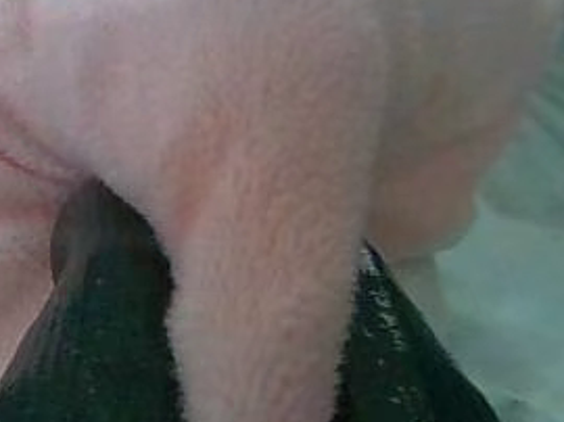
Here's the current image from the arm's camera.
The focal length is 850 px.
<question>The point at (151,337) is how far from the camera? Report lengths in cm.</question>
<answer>6.3 cm</answer>
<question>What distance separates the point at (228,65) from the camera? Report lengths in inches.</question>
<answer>2.6 in</answer>
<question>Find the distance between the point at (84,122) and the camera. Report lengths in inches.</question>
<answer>3.1 in</answer>
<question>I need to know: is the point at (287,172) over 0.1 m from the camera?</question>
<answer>no</answer>
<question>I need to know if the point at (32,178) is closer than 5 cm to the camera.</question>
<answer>no</answer>
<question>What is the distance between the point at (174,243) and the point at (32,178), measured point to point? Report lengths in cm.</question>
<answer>3.9 cm</answer>
